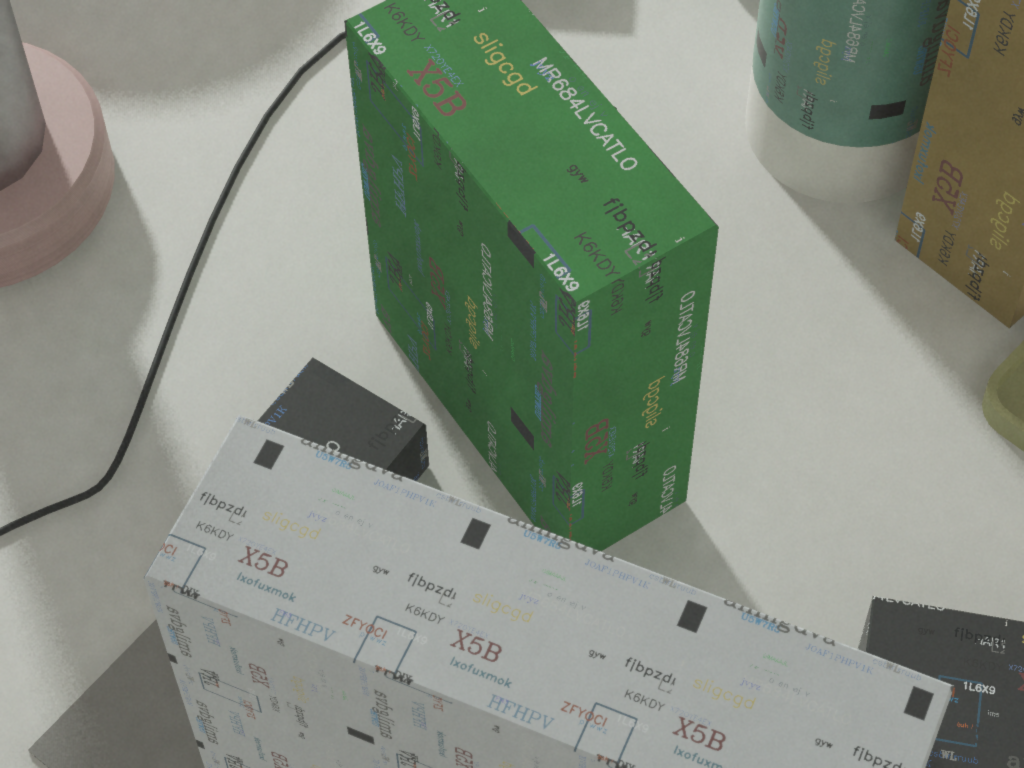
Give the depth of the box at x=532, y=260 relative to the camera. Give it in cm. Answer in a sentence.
I'd estimate 75.1 centimeters.

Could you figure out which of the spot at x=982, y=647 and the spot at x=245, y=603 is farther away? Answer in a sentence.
The spot at x=982, y=647 is farther.

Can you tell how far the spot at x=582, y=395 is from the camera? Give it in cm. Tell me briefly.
Maybe 78.7 centimeters.

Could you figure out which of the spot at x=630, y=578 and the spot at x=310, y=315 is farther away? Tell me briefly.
The spot at x=310, y=315, I'd say.

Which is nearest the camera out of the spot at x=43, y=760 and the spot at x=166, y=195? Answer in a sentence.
The spot at x=43, y=760 is closer to the camera.

